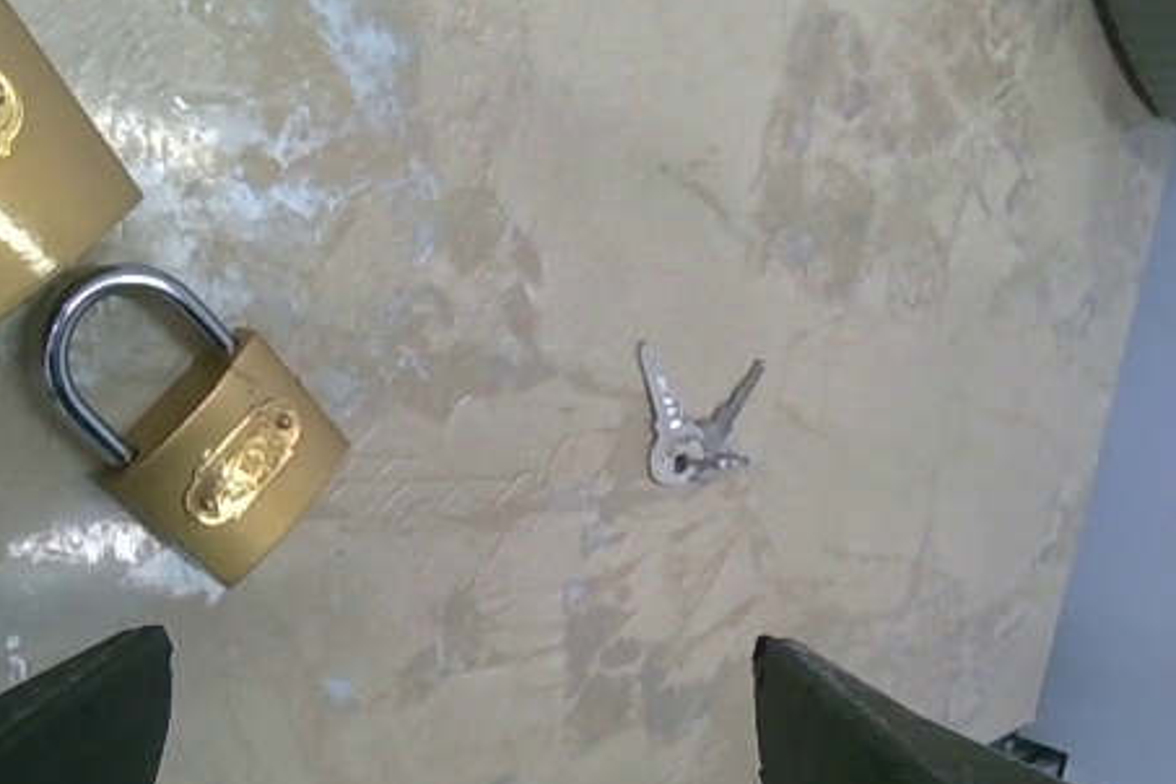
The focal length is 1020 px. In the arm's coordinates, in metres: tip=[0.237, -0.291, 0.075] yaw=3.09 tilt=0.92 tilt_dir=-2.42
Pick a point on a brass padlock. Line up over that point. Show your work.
Brass padlock: pixel (232, 453)
Spot straight below the gripper: (258, 576)
Offset right in the picture ~ -0.004 m
Offset up in the picture ~ 0.024 m
Picture right, in the arm's axes = (cos(yaw), sin(yaw)) = (cos(3.09), sin(3.09)) = (-0.999, 0.052)
Picture up, in the arm's axes = (-sin(yaw), cos(yaw)) = (-0.052, -0.999)
Move = offset right * picture right + offset up * picture up = -0.004 * (-0.999, 0.052) + 0.024 * (-0.052, -0.999) = (0.003, -0.024) m
New position = tip + move = (0.237, -0.291) + (0.003, -0.024) = (0.240, -0.315) m
Length of the move = sqrt(0.003**2 + (-0.024)**2) = 0.024 m
Lined up to begin with (within 0.02 m)? 0.024 >= 0.02, so no
